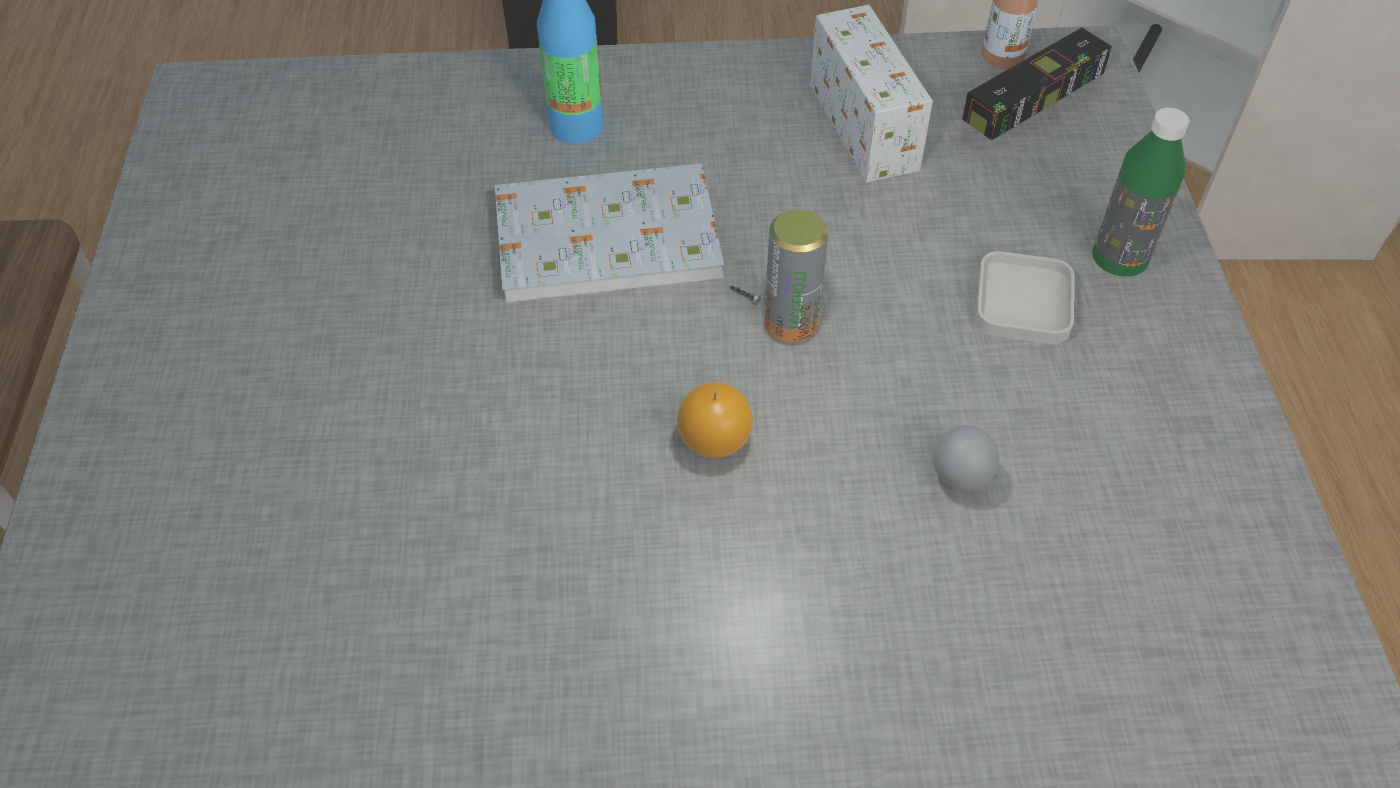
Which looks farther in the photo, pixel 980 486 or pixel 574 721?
pixel 980 486

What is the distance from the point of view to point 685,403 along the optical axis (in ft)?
3.642

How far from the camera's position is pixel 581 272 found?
1.250 m

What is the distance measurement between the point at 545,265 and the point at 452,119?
10.79 inches

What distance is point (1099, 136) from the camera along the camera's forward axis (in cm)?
140.0

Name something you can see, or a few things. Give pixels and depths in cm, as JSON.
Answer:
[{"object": "box", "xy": [869, 93], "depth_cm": 129.7}, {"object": "tray", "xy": [1025, 297], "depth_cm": 125.1}]

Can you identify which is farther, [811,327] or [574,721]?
[811,327]

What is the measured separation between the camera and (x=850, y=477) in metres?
1.125

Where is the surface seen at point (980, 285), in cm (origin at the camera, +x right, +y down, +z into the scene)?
(27.6, -10.7, 124.3)

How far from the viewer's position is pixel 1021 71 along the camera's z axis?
4.616ft

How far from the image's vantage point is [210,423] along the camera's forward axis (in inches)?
45.77

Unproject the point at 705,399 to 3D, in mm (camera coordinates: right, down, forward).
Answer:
(5, 5, 1101)

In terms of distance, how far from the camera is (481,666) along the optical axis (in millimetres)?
1015

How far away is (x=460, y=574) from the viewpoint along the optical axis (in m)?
1.066

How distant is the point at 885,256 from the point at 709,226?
182 mm

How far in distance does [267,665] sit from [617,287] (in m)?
0.485

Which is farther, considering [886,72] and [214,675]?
[886,72]

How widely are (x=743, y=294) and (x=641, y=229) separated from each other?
5.04 inches
